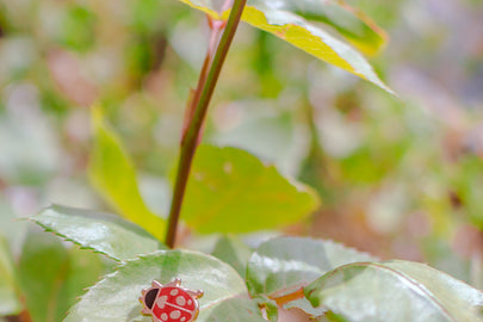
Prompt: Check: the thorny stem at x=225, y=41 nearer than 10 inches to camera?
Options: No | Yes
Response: Yes

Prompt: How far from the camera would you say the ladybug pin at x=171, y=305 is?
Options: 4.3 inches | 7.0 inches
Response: 7.0 inches

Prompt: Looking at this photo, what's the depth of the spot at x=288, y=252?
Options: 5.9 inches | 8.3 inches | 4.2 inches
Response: 8.3 inches

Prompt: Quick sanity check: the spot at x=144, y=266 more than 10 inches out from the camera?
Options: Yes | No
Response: No

